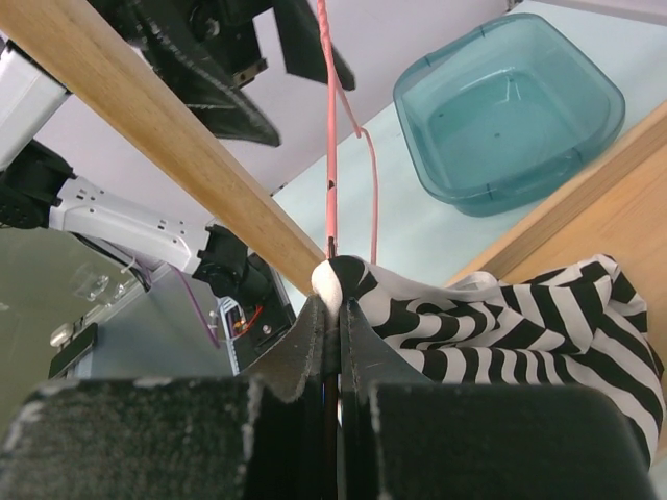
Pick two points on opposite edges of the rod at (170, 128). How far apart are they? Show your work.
True size ≈ 2.0 cm
Endpoints: (146, 156), (188, 109)
Size in pixels = √((188 - 146)² + (156 - 109)²) = 63 px
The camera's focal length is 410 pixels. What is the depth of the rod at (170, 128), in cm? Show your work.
Depth = focal length · true size / size in pixels = 410 · 2.0 / 63 = 13.0 cm
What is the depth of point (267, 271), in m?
0.726
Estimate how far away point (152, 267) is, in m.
0.945
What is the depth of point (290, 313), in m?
0.644
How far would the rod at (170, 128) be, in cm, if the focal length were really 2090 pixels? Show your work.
Depth = focal length · true size / size in pixels = 2090 · 2.0 / 63 = 66.3 cm
